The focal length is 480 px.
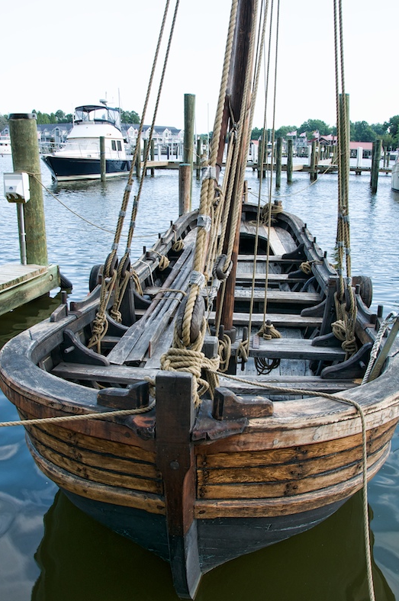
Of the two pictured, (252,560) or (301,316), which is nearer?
(252,560)

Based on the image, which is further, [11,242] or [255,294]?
[11,242]

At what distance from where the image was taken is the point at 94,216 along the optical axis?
18.4 metres

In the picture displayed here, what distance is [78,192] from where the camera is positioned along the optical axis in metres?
26.4

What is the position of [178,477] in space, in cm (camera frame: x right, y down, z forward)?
(-9, 77, 211)

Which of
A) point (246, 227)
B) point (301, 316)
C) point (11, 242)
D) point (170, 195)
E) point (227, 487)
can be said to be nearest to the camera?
point (227, 487)

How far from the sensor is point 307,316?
4877mm

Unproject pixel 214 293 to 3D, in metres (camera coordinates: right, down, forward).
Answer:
(0.13, -0.06, 4.21)

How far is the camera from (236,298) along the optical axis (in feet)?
17.6

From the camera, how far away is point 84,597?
2.80 m

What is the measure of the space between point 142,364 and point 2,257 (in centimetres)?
818

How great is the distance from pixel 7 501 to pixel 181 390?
2.33 m

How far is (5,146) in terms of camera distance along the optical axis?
224ft

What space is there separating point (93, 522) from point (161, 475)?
51.7 inches

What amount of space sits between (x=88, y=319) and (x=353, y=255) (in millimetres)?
9577

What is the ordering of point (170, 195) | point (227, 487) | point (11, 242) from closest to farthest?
1. point (227, 487)
2. point (11, 242)
3. point (170, 195)

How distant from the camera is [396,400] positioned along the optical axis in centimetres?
254

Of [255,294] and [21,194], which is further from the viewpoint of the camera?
[21,194]

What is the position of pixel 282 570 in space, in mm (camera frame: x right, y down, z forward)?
(511, 1661, 2967)

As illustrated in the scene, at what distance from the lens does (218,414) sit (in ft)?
6.91

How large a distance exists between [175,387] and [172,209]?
20179mm

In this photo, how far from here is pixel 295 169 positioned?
32629 millimetres

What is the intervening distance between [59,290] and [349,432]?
714cm
